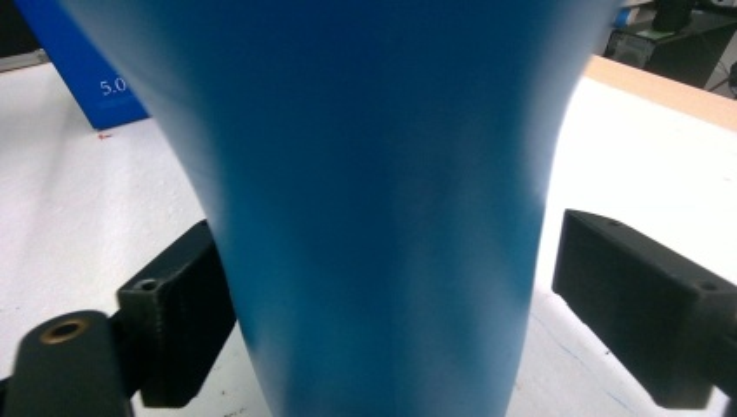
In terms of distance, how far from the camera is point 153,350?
63 mm

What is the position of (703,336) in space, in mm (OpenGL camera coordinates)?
(56, -22, -63)

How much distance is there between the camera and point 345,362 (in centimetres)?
6.2

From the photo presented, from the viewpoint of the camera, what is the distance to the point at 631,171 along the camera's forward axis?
21.7cm

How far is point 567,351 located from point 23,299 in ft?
0.783

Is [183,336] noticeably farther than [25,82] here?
No

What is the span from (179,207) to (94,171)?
0.284ft

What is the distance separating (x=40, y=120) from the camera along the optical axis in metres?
0.315

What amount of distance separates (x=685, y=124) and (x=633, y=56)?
124.2 cm

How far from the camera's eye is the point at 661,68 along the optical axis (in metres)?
1.238

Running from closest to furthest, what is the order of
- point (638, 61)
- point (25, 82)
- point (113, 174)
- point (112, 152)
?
point (113, 174) < point (112, 152) < point (25, 82) < point (638, 61)

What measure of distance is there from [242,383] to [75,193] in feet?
0.596

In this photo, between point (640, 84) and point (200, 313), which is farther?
point (640, 84)

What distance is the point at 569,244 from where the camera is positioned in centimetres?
9.5

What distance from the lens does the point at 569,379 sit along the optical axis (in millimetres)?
133

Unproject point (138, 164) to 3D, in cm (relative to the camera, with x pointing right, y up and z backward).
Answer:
(-15.6, 3.0, -25.6)

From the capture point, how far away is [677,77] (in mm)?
1307
